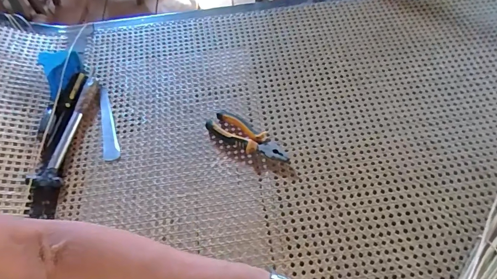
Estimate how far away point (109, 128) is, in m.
0.668
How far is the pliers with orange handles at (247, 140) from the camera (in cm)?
62.7
